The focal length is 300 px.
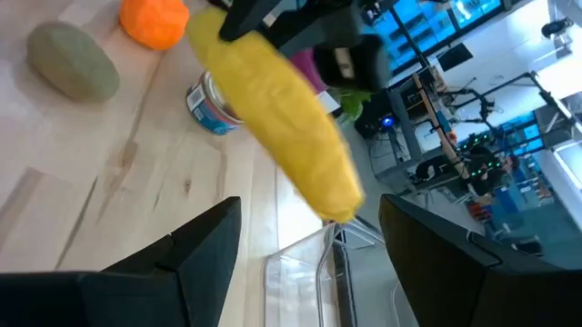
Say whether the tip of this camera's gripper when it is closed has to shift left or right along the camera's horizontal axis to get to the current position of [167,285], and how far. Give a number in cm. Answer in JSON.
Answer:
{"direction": "left", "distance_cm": 3.3}

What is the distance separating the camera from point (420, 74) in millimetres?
3687

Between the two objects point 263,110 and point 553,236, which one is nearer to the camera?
point 263,110

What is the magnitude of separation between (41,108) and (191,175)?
0.14m

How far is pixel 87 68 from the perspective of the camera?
0.802 feet

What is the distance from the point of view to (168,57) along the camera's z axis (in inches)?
15.06

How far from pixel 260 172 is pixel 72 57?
0.26 metres

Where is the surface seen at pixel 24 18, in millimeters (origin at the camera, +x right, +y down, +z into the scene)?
(-235, -126, 260)

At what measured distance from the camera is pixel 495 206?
15.269ft

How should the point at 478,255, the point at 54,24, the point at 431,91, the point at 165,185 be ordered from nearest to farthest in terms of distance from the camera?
the point at 478,255
the point at 54,24
the point at 165,185
the point at 431,91

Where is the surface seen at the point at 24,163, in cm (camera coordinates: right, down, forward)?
(-19.5, 0.2, 21.5)

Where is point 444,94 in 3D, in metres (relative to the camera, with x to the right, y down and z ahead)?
(1.910, -0.823, 3.637)

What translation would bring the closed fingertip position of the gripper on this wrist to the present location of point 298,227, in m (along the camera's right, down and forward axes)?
(0.003, 0.082, 0.335)

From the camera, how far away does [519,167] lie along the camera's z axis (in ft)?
13.52

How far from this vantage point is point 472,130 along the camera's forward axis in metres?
3.59

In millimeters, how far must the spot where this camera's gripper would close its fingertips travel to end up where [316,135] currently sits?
37

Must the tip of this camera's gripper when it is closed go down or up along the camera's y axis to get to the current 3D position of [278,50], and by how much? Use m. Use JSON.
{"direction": "up", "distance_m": 0.083}

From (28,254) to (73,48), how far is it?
16.0 centimetres

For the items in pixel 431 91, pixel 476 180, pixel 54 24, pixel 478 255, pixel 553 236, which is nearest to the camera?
pixel 478 255

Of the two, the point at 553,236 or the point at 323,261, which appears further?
the point at 553,236

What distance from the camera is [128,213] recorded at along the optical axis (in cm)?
25.9

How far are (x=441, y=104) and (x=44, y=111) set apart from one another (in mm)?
3908

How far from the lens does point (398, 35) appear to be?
4314mm

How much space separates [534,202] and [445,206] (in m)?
1.21

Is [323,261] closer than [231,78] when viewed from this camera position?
No

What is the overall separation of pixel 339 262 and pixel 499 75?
426.9 centimetres

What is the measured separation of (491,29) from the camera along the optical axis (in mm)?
3558
